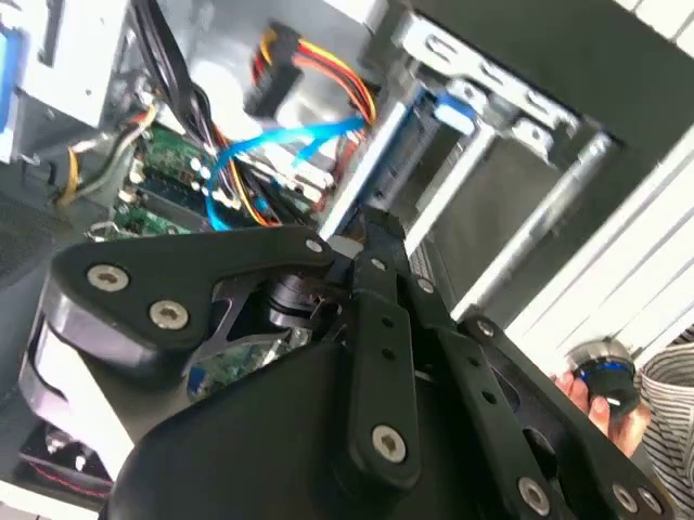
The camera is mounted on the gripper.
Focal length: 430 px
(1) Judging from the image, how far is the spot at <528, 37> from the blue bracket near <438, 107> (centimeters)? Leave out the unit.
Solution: 4.1
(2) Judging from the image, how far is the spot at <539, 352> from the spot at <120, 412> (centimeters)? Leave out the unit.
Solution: 46.2
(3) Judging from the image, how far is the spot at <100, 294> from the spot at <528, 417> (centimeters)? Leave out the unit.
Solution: 9.6
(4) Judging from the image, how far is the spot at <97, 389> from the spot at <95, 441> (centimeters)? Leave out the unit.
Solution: 1.0
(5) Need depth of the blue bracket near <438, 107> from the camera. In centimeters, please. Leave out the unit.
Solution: 18.1
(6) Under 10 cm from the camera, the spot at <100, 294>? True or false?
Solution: true
